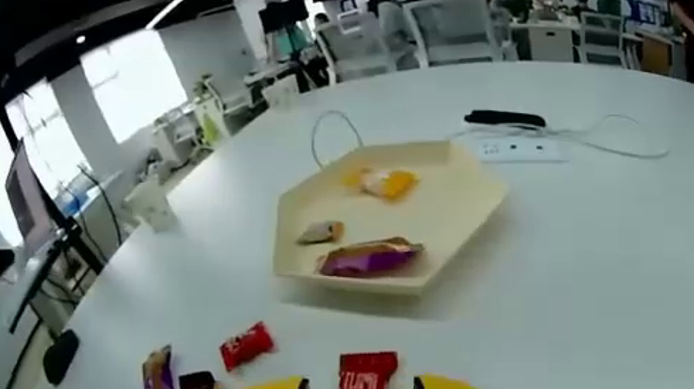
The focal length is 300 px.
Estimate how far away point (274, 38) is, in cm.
310.0
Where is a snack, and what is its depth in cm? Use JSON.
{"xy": [364, 259], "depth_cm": 21.5}
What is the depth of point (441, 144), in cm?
30.0
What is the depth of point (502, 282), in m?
0.192
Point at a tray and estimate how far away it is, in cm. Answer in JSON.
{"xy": [456, 195], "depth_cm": 26.5}
